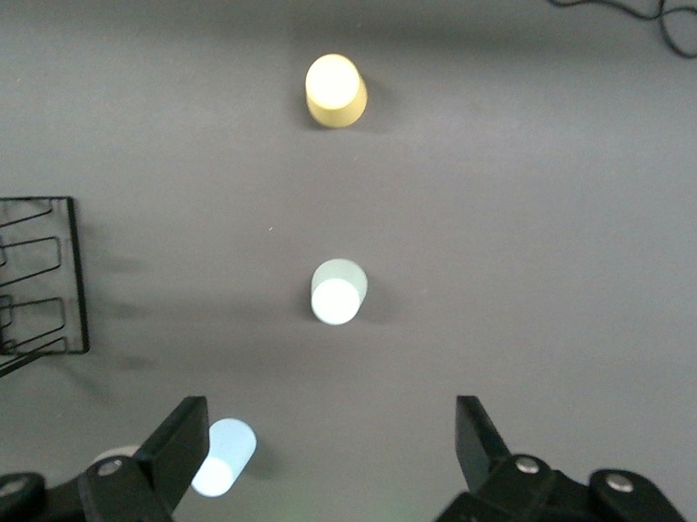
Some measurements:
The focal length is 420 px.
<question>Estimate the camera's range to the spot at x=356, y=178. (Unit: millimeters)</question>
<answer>557 millimeters</answer>
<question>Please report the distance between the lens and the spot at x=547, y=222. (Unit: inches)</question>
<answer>22.1 inches</answer>
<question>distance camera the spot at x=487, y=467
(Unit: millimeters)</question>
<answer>113 millimeters</answer>
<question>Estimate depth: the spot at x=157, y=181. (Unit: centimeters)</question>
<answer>56.4 centimeters</answer>
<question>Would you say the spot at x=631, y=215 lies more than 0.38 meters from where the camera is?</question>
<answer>Yes</answer>
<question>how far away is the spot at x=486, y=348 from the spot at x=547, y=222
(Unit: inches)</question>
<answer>7.6 inches</answer>
